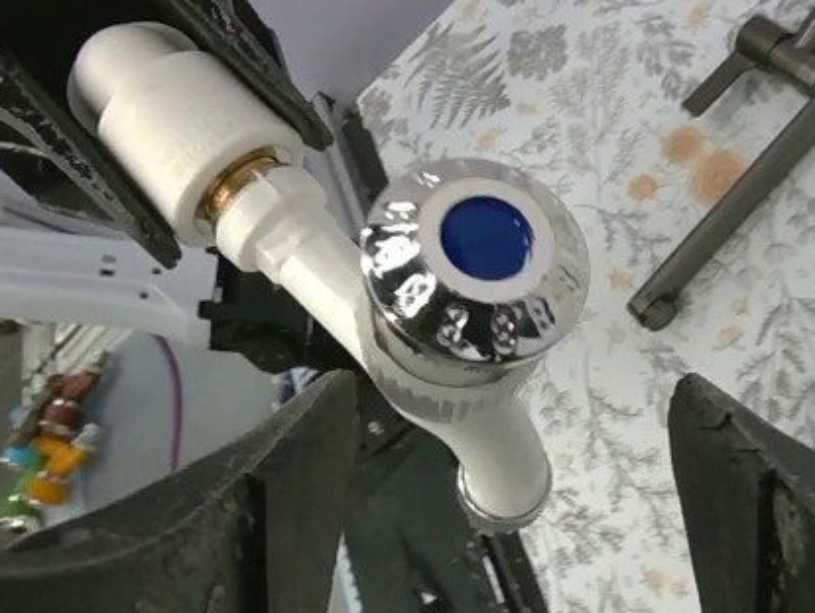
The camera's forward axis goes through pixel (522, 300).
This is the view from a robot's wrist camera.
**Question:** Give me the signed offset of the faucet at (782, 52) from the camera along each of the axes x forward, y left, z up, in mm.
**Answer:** (471, -159, 152)

